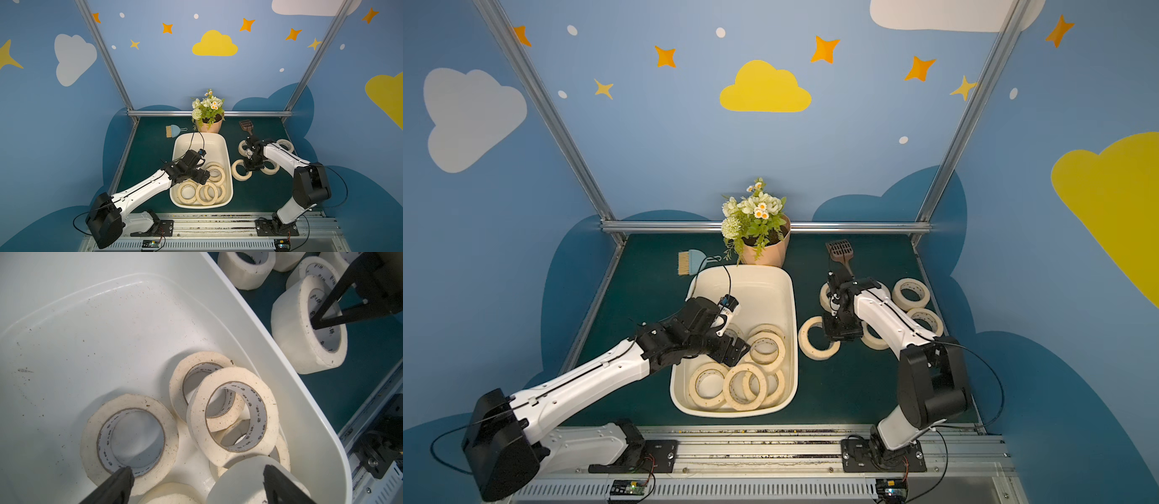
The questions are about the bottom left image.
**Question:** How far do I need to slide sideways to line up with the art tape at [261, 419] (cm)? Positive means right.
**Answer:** 8.0

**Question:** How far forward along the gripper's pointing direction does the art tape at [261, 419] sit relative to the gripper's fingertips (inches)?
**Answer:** 3.2

